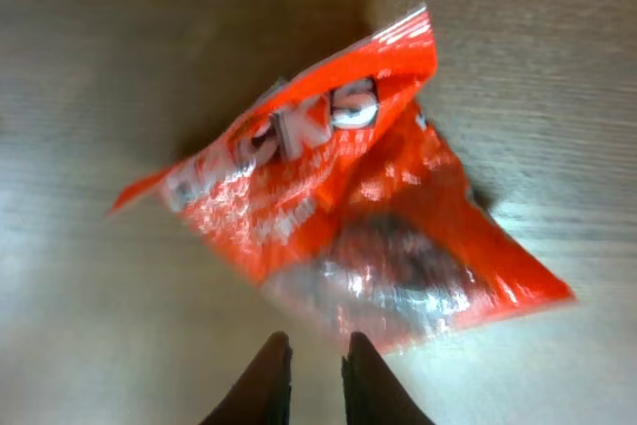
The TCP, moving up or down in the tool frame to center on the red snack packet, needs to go 1.9 cm up.
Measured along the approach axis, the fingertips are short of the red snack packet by 5.7 cm.
